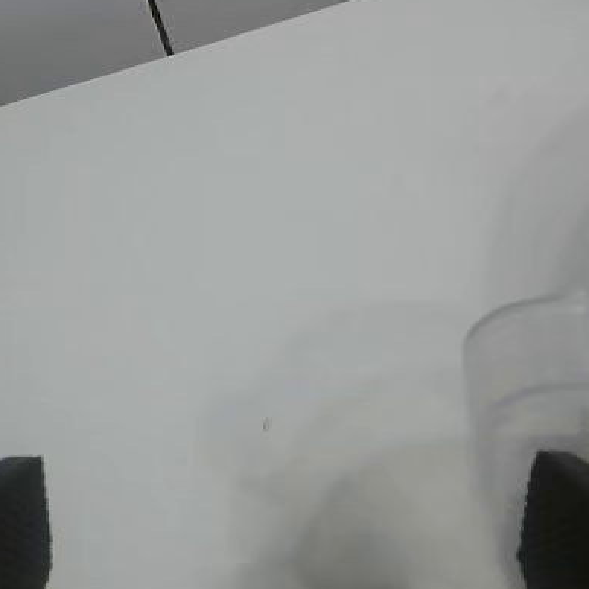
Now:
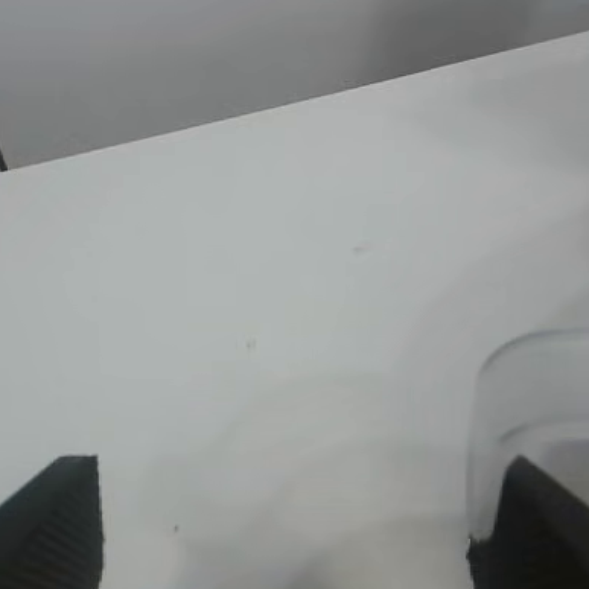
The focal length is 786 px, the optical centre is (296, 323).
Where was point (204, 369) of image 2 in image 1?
[360, 204]
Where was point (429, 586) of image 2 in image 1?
[557, 361]
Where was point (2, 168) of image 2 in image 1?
[168, 53]
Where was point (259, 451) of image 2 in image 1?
[409, 265]
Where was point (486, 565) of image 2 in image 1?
on the gripper
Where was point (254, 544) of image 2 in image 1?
[407, 332]
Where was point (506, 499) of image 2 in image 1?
on the gripper
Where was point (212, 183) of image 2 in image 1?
[359, 49]
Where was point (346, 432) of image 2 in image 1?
[485, 249]
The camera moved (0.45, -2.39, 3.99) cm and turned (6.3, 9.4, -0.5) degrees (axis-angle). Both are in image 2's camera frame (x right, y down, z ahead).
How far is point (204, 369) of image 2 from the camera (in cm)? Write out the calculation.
Same point in image 1: (360, 204)
Lens distortion: small
Corrected for the turn = (360, 204) rotated by (-6.3, -9.4, 0.5) degrees = (231, 291)
Parallax in y = 291 - 369 = -78 px
Pixels from centre = 291 - 323 = -32 px
Depth = (focal length × move down - pixels from centre × move ahead) / parallax = (786 × (-2.39) - (-32) × 3.99) / (-78) = (-1878.54 - (-127.68)) / (-78) = -1750.86 / (-78) = 22.4 cm
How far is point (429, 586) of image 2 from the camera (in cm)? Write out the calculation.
Same point in image 1: (557, 361)
Lens distortion: small
Corrected for the turn = (557, 361) rotated by (-6.3, -9.4, 0.5) degrees = (421, 447)
Parallax in y = 447 - 586 = -139 px
Pixels from centre = 447 - 323 = 124 px
Depth = (focal length × move down - pixels from centre × move ahead) / parallax = (786 × (-2.39) - 124 × 3.99) / (-139) = (-1878.54 - 494.76) / (-139) = -2373.3 / (-139) = 17.1 cm
